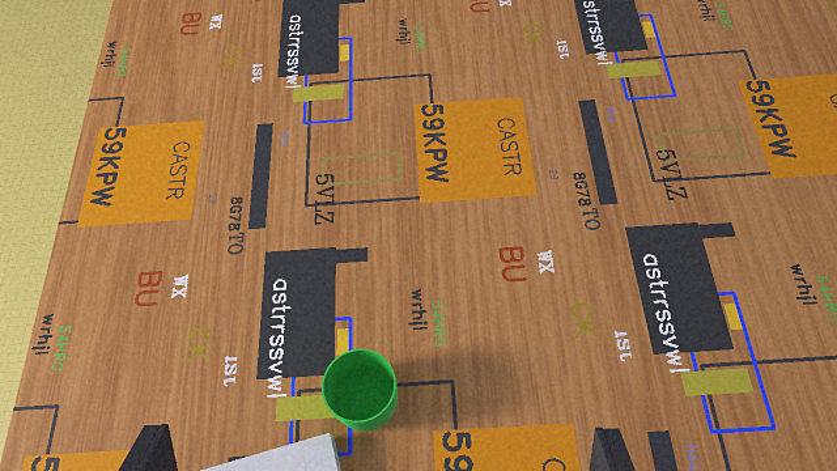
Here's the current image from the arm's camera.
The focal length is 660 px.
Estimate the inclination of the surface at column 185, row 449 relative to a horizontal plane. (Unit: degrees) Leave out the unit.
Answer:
0
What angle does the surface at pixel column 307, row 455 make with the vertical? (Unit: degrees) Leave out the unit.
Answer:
90
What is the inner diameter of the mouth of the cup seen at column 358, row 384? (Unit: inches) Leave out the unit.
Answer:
1.8
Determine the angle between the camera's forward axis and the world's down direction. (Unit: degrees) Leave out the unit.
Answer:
28
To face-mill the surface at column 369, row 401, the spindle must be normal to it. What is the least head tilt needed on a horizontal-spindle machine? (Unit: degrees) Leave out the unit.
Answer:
90
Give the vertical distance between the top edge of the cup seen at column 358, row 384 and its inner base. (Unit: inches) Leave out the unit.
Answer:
1.4
